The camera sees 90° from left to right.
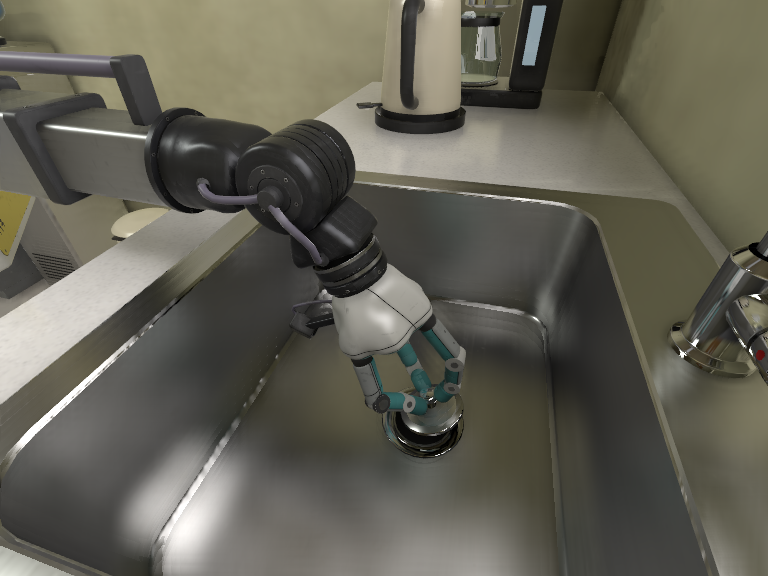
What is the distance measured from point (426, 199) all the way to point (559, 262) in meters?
0.194

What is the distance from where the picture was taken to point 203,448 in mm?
386

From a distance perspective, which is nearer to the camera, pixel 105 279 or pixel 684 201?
pixel 105 279

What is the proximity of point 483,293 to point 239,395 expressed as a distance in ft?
1.186

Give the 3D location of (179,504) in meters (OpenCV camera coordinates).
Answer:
(-0.192, 0.203, 0.360)

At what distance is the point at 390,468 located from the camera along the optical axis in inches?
15.29

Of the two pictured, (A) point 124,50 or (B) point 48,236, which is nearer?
(A) point 124,50

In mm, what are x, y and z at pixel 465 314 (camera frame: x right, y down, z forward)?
(121, 39, 571)

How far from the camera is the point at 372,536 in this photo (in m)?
0.340

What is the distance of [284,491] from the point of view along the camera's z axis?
0.371 metres

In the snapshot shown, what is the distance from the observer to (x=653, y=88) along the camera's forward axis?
65.4 cm

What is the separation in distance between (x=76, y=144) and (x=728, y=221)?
0.612 metres

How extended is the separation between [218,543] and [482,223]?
17.90 inches

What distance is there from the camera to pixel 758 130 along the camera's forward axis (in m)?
0.375

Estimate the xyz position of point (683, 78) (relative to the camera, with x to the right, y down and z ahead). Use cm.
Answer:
(43.0, -30.1, 55.0)

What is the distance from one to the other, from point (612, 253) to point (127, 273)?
1.561 ft

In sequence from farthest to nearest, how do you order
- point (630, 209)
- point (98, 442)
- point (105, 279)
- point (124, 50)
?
point (124, 50), point (630, 209), point (105, 279), point (98, 442)

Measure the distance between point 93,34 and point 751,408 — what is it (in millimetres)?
1954

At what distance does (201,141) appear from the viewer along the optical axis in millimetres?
274

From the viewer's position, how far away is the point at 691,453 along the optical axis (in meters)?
0.219

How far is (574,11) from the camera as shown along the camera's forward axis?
97.8cm

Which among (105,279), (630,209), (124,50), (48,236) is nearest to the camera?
(105,279)

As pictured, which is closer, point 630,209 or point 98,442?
point 98,442
